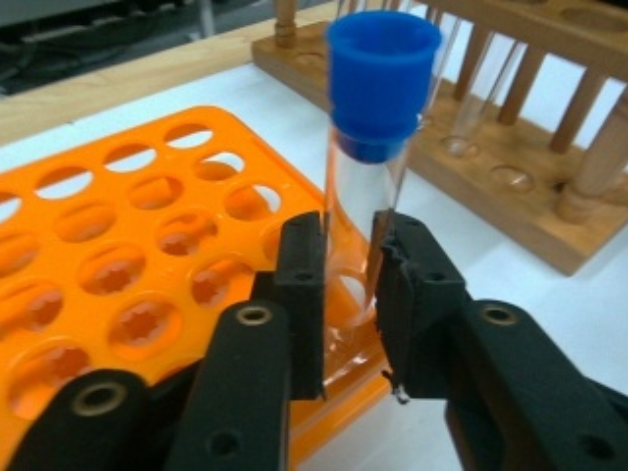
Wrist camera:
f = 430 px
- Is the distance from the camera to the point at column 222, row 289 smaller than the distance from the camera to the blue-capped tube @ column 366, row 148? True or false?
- False
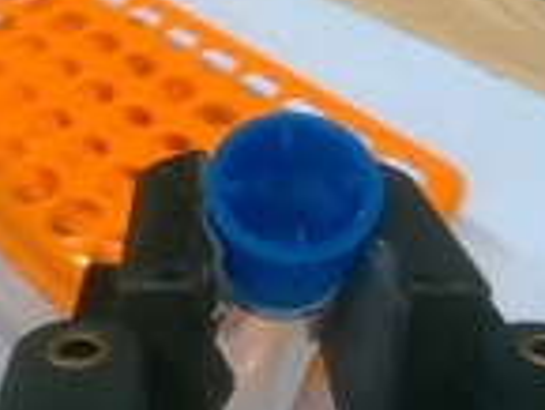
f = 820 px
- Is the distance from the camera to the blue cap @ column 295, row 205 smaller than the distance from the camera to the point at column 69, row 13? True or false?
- True
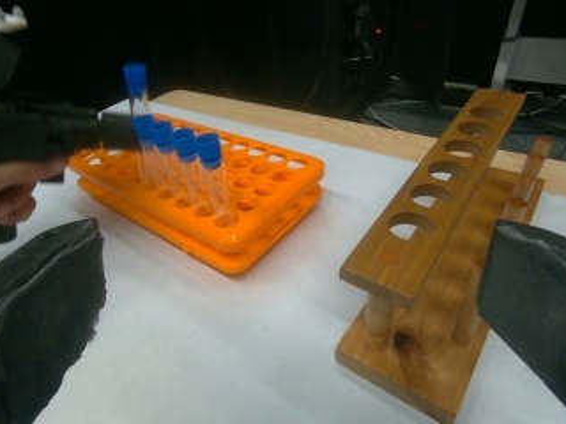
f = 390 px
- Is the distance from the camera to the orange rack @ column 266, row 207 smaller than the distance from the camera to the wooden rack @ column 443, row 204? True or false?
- False
